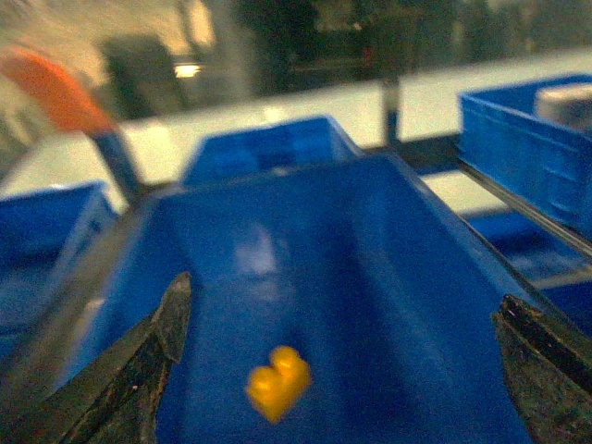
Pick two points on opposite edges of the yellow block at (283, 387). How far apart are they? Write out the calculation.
True size ≈ 5.3 cm
Edges: (262, 366), (296, 400)
Size in the image = √((296 - 262)² + (400 - 366)²) = 48 px
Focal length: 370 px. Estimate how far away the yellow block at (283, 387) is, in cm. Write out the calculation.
Depth = focal length × true size / size in the image = 370 × 5.3 / 48 = 40.9 cm
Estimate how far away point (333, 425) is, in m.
0.388
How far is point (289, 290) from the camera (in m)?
0.570
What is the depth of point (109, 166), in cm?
89.5
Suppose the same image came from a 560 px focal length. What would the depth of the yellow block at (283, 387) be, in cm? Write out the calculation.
Depth = focal length × true size / size in the image = 560 × 5.3 / 48 = 61.8 cm
